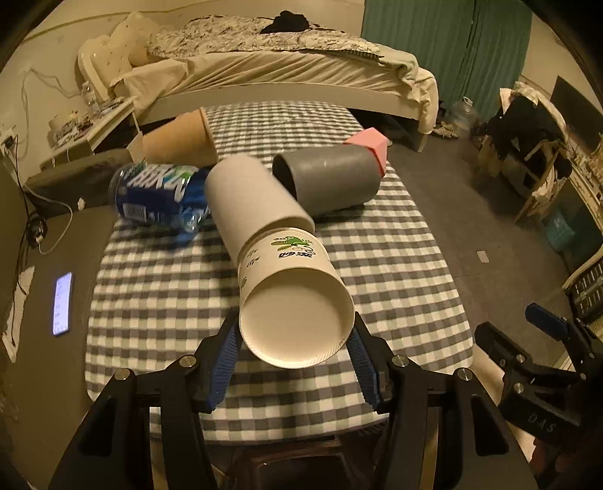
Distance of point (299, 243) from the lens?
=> 11.4 centimeters
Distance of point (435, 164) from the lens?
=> 130.2 centimeters
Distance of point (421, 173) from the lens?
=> 120.7 centimeters
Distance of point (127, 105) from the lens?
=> 73.9 centimeters
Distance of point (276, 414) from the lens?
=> 14.3 centimeters
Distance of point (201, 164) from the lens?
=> 26.2 centimeters
